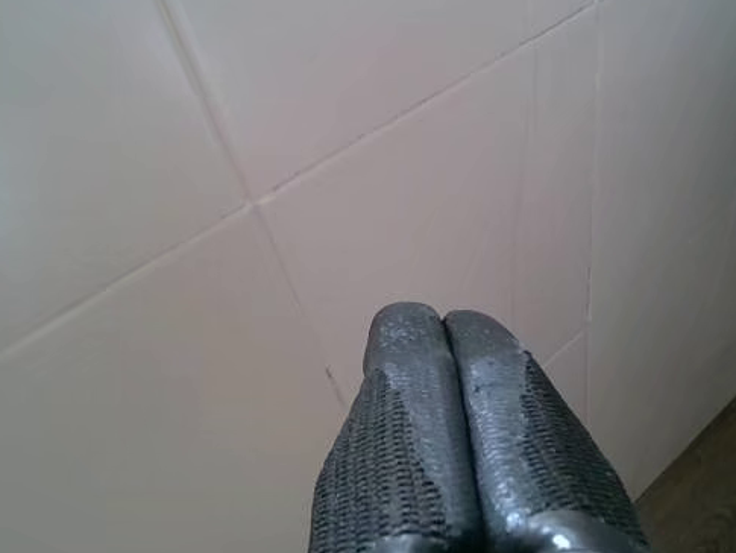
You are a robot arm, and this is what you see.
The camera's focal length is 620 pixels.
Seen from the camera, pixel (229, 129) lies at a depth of 211 mm.
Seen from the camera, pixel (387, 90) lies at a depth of 244 mm.
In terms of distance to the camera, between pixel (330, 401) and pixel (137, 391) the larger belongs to pixel (330, 401).
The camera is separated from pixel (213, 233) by 228 mm.
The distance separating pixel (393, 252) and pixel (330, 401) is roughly 84 mm.
